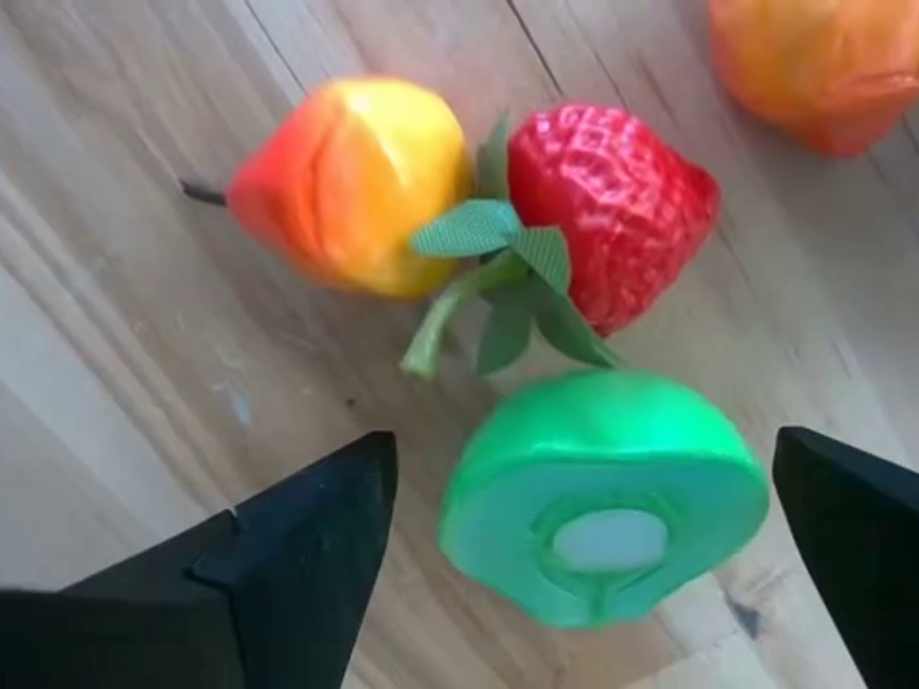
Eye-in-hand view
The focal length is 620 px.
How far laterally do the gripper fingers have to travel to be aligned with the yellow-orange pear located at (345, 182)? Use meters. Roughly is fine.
left by 0.03
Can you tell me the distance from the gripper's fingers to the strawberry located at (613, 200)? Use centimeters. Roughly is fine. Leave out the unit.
5
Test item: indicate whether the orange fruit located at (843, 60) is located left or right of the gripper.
right
